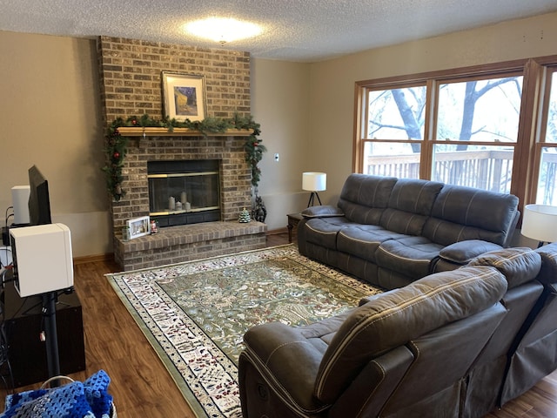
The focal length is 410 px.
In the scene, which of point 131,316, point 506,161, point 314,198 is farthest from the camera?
point 314,198

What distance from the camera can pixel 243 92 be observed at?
5609 mm

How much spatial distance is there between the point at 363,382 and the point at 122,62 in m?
4.49

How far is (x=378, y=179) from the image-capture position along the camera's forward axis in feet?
16.4

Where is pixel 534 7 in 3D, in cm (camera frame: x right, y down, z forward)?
(216, -170, 347)

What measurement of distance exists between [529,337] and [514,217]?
179cm

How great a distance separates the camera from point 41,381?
264 centimetres

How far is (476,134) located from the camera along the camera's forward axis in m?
4.38

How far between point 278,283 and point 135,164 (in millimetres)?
2229

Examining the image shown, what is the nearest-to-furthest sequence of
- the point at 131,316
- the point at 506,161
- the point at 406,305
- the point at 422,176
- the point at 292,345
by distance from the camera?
the point at 406,305 → the point at 292,345 → the point at 131,316 → the point at 506,161 → the point at 422,176

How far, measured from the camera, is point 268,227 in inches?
253

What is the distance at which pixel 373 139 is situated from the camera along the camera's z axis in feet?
18.3

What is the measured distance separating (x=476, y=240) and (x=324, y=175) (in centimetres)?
237

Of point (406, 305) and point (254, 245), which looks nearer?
point (406, 305)

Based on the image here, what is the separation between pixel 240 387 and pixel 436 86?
4.00m

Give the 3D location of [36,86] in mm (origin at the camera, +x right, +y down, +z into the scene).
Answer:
(-2679, -1352, 4551)

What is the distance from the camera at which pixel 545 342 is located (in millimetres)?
2443

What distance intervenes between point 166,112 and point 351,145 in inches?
100

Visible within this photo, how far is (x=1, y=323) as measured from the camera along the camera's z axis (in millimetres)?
2652

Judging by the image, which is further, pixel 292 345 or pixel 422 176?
pixel 422 176

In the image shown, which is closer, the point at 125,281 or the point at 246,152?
the point at 125,281

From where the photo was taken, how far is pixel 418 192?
4480 millimetres

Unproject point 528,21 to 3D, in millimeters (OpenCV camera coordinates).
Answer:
(2296, -1721, 3777)
